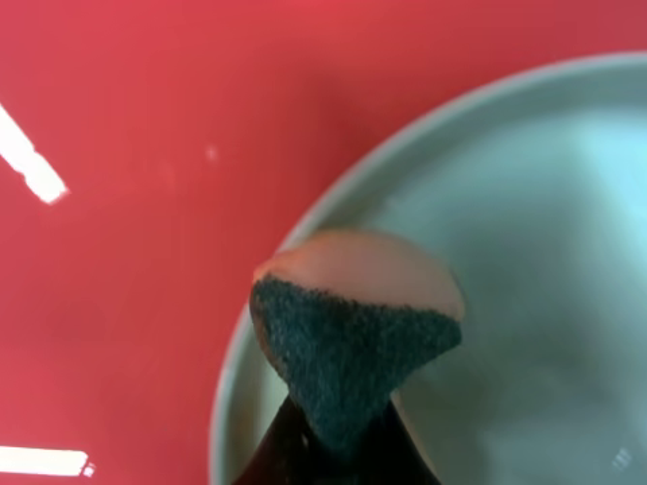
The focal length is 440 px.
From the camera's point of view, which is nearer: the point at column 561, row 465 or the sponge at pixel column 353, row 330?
the sponge at pixel column 353, row 330
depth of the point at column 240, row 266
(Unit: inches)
about 4.5 in
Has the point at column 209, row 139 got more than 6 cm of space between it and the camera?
yep
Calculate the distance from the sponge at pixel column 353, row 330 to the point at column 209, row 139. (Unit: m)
about 0.064 m
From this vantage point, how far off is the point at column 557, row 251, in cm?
about 10.6 cm
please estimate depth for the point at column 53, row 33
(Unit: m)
about 0.101 m
